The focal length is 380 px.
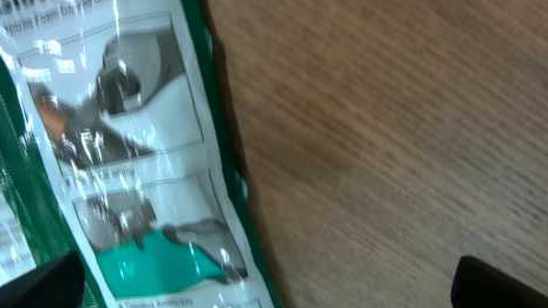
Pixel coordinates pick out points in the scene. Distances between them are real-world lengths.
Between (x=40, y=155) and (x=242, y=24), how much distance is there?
79 millimetres

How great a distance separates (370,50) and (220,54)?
0.048m

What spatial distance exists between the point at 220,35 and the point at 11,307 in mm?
88

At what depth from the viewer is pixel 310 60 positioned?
4.80 inches

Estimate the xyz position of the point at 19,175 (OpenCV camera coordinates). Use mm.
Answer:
(-87, 7, 129)

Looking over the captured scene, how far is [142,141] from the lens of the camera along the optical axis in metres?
0.116

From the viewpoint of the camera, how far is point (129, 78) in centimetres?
11.1

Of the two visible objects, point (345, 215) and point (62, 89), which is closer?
point (62, 89)

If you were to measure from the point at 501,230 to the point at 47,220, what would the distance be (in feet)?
0.525

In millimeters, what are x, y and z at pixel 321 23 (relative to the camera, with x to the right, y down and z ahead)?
(15, -41, 118)

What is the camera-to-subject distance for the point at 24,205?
5.27 inches

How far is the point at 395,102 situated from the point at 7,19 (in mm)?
122

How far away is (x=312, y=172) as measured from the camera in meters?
0.133

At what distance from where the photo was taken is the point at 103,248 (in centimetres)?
13.3

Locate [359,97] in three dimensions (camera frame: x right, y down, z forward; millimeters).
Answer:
(28, -19, 125)

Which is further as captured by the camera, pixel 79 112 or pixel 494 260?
pixel 494 260

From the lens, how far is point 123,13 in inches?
4.22

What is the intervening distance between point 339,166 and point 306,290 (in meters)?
0.051

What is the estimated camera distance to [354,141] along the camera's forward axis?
0.425 feet

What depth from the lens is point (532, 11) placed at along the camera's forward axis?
0.379 ft
